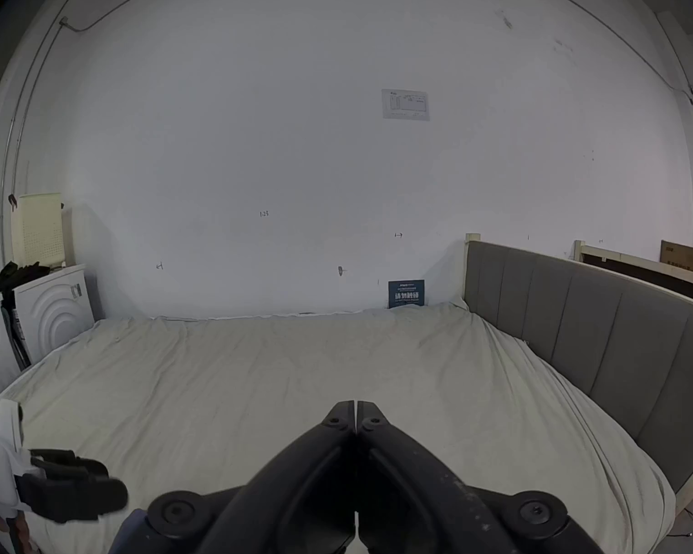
Input: From point (517,213), how far is point (312,252)?
A) 1076mm
B) 582mm
Output: A) 1076mm
Input: Tell me if point (380,357) is farther away than point (179,228).
A) No
B) Yes
Output: A) No
Input: Please tell me the depth of point (312,252) as seen from the camera.
A) 2095mm
B) 6608mm
C) 3721mm
D) 1180mm
Output: D) 1180mm
Input: Need depth of point (457,200) from the camera.
A) 1137mm
B) 1711mm
C) 756mm
Output: A) 1137mm
Input: Give the depth of point (357,142) relative to the camera.
A) 1079mm
B) 604mm
C) 339mm
Output: A) 1079mm
